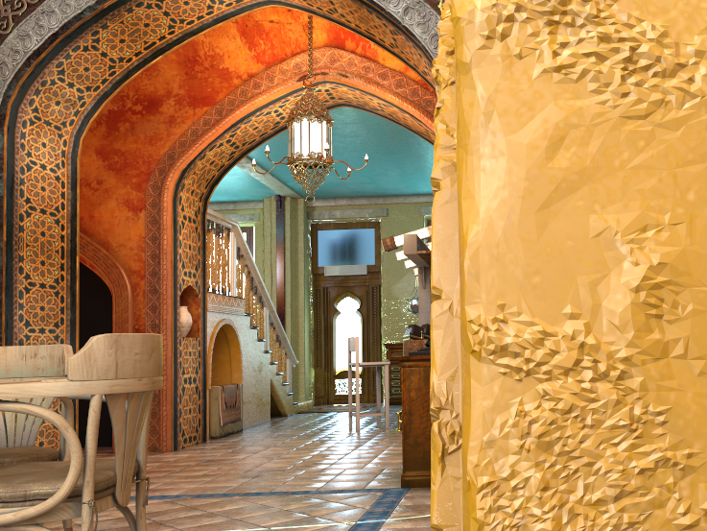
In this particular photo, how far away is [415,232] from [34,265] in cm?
493

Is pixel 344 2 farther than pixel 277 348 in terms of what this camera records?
No

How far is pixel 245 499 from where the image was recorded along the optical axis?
20.7 ft

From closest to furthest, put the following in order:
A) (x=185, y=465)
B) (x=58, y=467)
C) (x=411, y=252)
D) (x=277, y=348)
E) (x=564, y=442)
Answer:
1. (x=564, y=442)
2. (x=58, y=467)
3. (x=185, y=465)
4. (x=411, y=252)
5. (x=277, y=348)

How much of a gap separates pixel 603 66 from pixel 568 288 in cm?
17

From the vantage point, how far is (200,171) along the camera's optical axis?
10.8 meters

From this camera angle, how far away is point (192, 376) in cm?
1075

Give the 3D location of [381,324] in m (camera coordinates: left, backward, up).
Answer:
(-0.64, -17.76, -1.27)

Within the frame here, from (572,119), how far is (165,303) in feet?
32.3

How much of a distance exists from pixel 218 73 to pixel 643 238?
10.2 metres

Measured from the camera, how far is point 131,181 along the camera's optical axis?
1046 cm

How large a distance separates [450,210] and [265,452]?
900 centimetres

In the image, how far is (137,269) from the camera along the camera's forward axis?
10.3 metres

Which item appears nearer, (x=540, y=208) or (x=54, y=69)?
(x=540, y=208)

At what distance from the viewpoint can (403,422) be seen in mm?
6438

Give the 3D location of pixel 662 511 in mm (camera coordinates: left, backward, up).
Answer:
(-225, -554, -178)

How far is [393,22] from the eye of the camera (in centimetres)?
676

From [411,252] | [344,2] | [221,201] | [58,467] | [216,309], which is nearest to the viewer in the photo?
[58,467]

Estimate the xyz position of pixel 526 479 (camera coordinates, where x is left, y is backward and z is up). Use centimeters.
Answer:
(-13, -57, -15)

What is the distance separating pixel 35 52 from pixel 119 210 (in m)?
3.39

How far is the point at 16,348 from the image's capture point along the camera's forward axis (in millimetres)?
4548

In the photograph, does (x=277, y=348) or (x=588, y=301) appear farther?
(x=277, y=348)

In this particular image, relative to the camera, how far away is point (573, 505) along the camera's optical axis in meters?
0.57
